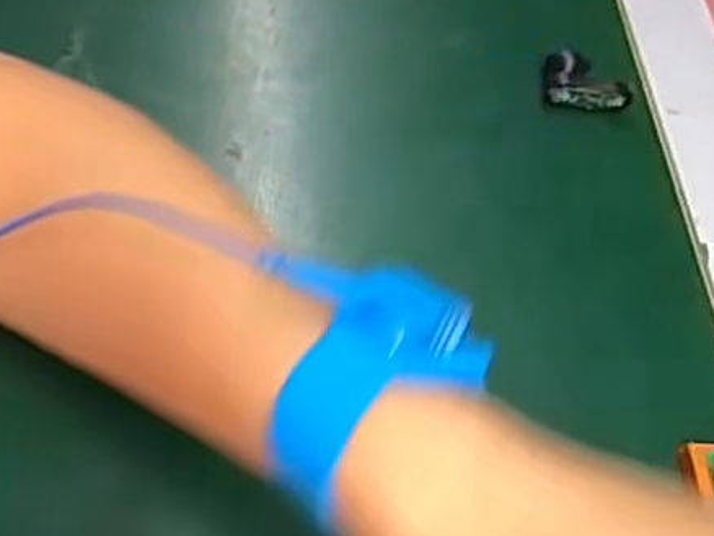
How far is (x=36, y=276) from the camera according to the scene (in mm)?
251

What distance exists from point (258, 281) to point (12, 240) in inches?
3.27

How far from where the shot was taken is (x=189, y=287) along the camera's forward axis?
0.712ft

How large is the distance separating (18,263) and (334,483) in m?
0.119

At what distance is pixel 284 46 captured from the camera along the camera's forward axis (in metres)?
0.386

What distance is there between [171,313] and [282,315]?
37 mm

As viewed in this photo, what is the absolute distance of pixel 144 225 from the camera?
8.26 inches

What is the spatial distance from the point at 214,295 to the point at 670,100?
0.260m

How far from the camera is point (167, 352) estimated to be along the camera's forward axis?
0.798ft

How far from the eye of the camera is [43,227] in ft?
0.752

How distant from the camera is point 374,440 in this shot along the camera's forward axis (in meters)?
0.188

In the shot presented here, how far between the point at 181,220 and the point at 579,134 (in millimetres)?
224

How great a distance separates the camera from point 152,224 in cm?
20.8

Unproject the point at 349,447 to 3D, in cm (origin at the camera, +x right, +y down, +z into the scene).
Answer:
(-0.3, 3.4, 18.7)

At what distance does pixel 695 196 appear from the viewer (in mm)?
380

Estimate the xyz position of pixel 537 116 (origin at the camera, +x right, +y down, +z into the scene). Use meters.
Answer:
(0.072, -0.064, 0.386)

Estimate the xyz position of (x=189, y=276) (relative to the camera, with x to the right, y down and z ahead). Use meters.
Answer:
(-0.040, 0.002, 0.214)

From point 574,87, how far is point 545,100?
1.2 centimetres
